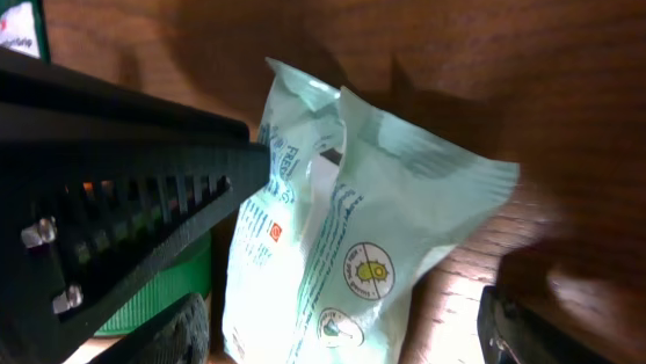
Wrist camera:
How far is it from the spot at x=299, y=232 over to the spot at x=444, y=121?
A) 7.6 centimeters
B) 5.2 centimeters
B)

How much farther off is the spot at x=152, y=92 than the spot at x=579, y=36?
A) 11.6 centimeters
B) 2.4 centimeters
C) 1.1 centimeters
D) 5.3 centimeters
A)

How far is the spot at x=527, y=348 located from the spot at x=152, y=92?
A) 31.4 centimeters
B) 12.0 centimeters
C) 19.4 centimeters
D) 50.7 centimeters
C)

How far back from the lens is the spot at x=444, y=121?
A) 5.7 centimeters
B) 17.7 centimeters
C) 10.0 centimeters
D) 31.3 centimeters
C)

Work out how far the spot at x=527, y=348 is from the camera's viewpoint.
A) 4.6 centimeters
B) 3.1 centimeters
C) 2.0 centimeters
D) 7.0 centimeters
D)

If I'm looking through this camera, how far away is the spot at x=319, y=110?
A) 21.0 centimeters
B) 11.5 centimeters
C) 38.6 centimeters
D) 70.7 centimeters
B)

